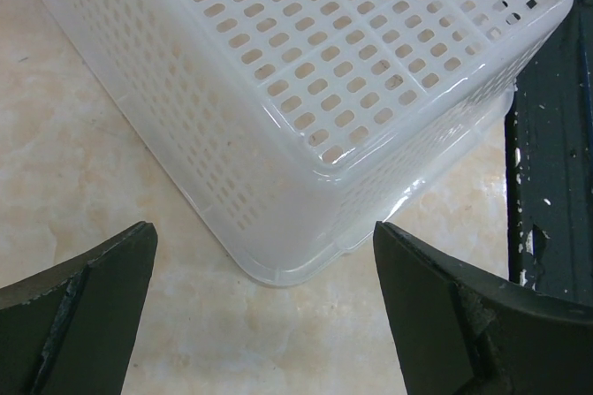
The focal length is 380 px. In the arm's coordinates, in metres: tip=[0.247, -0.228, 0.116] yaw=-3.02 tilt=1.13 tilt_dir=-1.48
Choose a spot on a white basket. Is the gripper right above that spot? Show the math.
White basket: at (255, 110)
Spot straight below the gripper: (252, 252)
Error right in the picture ~ -0.004 m
Error up in the picture ~ 0.053 m
Picture right, in the arm's axes = (cos(yaw), sin(yaw)) = (cos(-3.02), sin(-3.02)) = (-0.993, -0.121)
Picture up, in the arm's axes = (-sin(yaw), cos(yaw)) = (0.121, -0.993)
Move = error right * picture right + error up * picture up = -0.004 * (-0.993, -0.121) + 0.053 * (0.121, -0.993) = (0.010, -0.052) m
Target = tip + move = (0.247, -0.228) + (0.010, -0.052) = (0.257, -0.280) m
Length of the move = sqrt(0.010**2 + (-0.052)**2) = 0.053 m
Lined up (within 0.02 m)? 0.053 >= 0.02, so no
